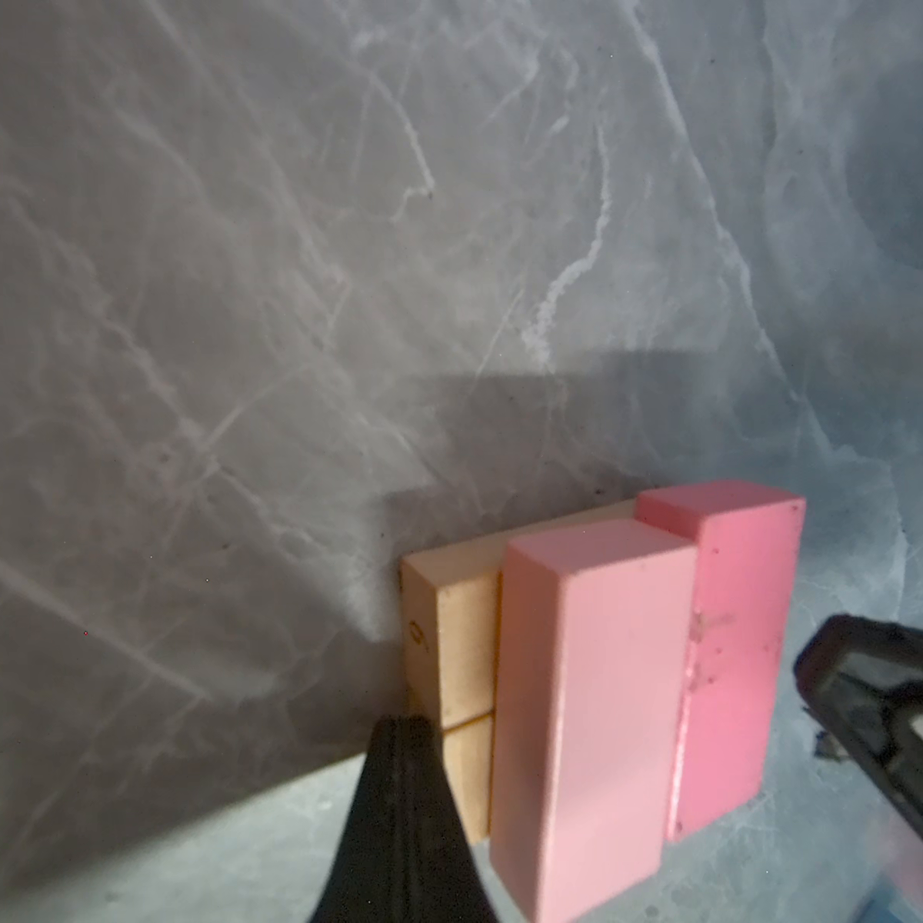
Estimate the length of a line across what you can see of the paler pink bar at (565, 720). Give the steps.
Real span ~ 3.0 cm
Endpoints: (495, 716), (671, 726)
Span in the image = sqrt((671 - 495)**2 + (726 - 716)**2) = 176 px
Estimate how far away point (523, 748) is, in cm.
8.5
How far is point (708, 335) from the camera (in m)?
0.12
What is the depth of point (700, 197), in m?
0.11
